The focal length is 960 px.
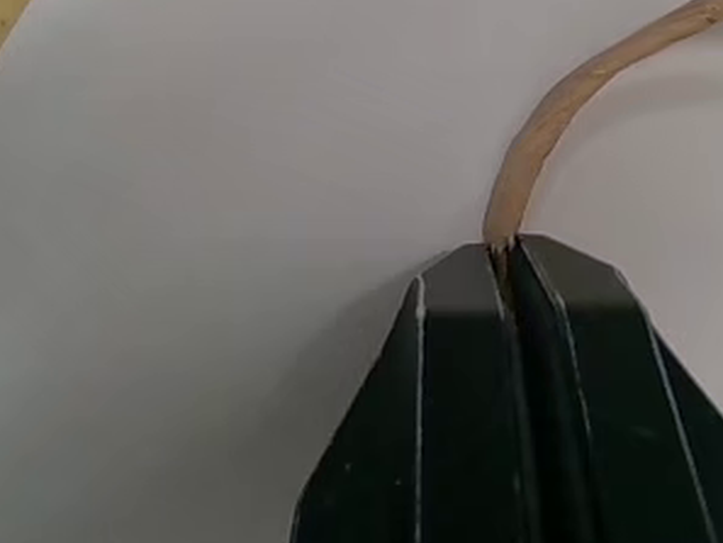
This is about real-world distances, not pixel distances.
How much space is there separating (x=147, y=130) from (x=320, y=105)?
19 mm

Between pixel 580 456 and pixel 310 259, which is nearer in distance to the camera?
pixel 580 456

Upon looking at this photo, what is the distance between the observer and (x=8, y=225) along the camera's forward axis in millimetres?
98

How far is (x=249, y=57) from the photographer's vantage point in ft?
0.35

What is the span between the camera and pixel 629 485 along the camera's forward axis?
63 millimetres

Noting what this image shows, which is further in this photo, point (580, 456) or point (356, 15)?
point (356, 15)

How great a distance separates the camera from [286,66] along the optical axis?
10.7cm

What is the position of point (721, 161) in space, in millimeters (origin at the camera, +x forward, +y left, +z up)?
(108, -42, 13)

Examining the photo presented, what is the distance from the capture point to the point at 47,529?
0.304ft

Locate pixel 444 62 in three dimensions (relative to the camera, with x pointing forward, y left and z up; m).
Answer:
(0.108, -0.009, 0.024)

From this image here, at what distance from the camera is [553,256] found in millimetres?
85

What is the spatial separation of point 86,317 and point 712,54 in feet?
0.25

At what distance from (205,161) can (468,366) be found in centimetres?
4.4

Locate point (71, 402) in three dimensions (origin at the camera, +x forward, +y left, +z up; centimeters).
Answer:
(9.5, 2.7, -1.2)

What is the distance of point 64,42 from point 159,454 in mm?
44

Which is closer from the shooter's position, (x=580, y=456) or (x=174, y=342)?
(x=580, y=456)

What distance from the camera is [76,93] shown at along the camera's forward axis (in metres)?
0.10

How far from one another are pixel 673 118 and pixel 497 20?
0.077 ft

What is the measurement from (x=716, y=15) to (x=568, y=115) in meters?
0.02

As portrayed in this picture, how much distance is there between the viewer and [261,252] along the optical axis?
0.335 feet

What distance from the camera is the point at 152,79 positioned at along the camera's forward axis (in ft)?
0.34
